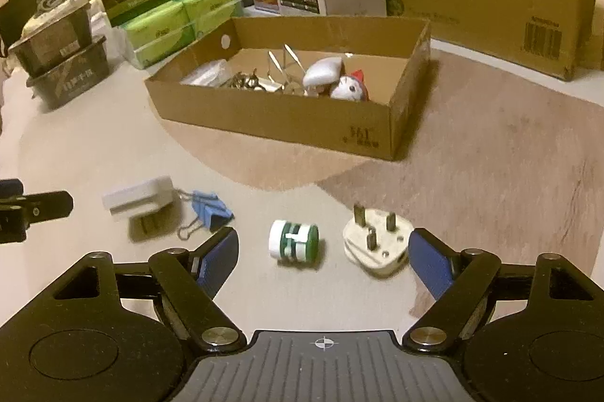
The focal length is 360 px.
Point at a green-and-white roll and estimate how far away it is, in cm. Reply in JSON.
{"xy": [293, 240], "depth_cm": 26.1}
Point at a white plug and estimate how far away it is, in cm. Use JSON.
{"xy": [376, 238], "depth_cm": 25.7}
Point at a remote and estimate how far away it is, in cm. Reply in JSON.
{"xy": [322, 71], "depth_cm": 38.6}
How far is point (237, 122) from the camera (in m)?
0.405
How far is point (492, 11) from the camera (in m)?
0.438
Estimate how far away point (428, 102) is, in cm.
41.4
